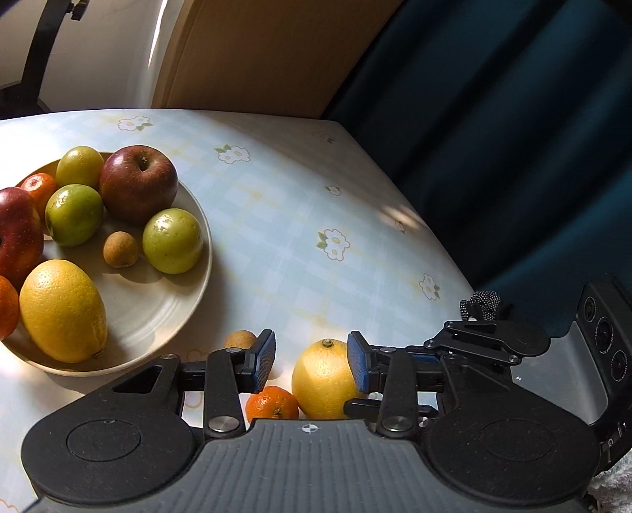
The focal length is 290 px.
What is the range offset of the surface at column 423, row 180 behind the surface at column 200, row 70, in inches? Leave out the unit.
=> 7.2
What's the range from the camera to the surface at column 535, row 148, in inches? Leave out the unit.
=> 13.7
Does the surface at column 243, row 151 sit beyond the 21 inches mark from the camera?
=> No.
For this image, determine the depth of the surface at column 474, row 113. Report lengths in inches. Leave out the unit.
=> 15.9
